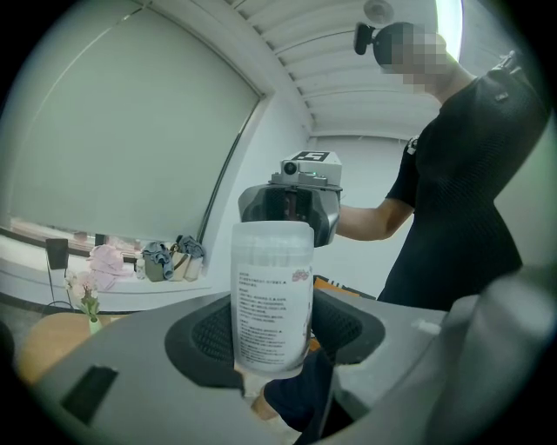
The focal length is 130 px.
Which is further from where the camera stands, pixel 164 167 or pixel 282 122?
pixel 282 122

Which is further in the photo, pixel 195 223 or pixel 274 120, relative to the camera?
pixel 274 120

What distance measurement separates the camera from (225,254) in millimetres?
1234

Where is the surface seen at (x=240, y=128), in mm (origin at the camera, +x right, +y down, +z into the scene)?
(-421, -1071, 1266)

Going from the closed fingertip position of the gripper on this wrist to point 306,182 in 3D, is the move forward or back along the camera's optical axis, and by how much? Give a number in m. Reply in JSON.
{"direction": "forward", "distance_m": 0.062}

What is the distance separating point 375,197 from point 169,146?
7.306 feet

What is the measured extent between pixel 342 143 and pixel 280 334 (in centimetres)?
234.6

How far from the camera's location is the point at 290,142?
1647mm

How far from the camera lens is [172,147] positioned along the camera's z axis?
0.833 meters

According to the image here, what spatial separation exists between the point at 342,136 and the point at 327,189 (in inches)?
90.49

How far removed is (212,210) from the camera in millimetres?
1229

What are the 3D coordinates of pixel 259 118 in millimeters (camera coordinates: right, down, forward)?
(-197, -1133, 1199)

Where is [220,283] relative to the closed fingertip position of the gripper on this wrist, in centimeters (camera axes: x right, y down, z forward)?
(-60.9, 58.7, 113.3)

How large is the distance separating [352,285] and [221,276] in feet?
4.845

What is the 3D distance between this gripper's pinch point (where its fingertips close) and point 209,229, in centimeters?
128.1

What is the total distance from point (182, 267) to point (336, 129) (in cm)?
262.2

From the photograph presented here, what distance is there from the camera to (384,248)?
125.1cm

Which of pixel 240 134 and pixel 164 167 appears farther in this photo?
pixel 240 134

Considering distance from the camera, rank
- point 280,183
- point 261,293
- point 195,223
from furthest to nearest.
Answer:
point 195,223
point 280,183
point 261,293

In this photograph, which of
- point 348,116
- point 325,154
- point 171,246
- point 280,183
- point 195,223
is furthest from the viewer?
point 348,116

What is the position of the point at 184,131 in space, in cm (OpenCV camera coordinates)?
(-80.8, -79.5, 86.2)

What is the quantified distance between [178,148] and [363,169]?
6.945ft

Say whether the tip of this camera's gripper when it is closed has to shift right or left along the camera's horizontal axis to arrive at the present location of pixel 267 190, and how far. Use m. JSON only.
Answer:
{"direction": "left", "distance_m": 0.020}

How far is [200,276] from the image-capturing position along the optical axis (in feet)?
3.536

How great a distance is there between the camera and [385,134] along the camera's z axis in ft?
4.366

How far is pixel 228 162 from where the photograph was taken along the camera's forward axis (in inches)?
49.80

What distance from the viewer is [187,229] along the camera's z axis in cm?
113.0
